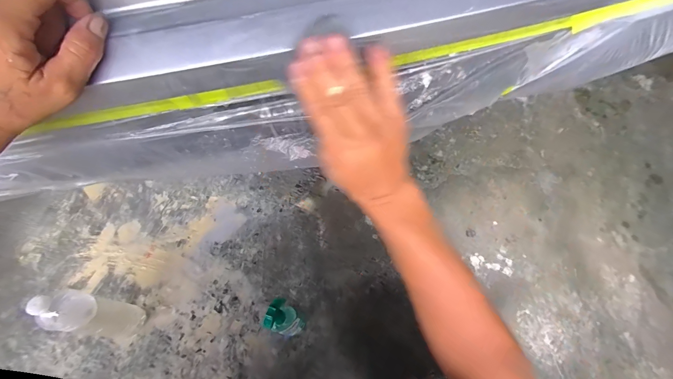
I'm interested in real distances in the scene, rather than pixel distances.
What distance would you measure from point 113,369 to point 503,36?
98.2 cm

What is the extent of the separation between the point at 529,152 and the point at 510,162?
0.077 metres

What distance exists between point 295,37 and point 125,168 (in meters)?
0.254

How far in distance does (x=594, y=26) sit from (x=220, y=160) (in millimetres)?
430

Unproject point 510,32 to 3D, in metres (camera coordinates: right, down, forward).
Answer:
(0.172, -0.155, 0.297)

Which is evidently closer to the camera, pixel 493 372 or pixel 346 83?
pixel 346 83

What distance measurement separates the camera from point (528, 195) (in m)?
0.855

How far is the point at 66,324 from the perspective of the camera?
586mm

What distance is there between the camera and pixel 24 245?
84.3 cm

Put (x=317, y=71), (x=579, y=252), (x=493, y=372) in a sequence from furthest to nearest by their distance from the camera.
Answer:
(x=579, y=252)
(x=493, y=372)
(x=317, y=71)

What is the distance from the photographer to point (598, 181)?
0.861m

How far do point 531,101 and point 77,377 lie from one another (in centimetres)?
148.4

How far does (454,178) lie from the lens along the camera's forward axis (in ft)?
2.901

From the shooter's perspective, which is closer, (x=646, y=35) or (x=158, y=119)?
(x=158, y=119)

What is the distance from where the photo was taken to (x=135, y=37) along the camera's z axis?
0.807 ft

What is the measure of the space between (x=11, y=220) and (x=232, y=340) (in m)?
0.778

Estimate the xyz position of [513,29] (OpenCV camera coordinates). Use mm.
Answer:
(172, -156, 293)

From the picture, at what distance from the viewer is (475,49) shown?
0.308 meters

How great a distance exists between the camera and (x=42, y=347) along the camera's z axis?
0.736 meters

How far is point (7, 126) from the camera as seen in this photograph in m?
0.219

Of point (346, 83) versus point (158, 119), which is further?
point (158, 119)

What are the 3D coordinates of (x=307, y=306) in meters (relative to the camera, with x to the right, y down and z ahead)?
(-0.073, 0.291, 0.747)

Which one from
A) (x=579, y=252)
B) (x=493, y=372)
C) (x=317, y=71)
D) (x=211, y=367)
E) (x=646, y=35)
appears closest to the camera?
(x=317, y=71)
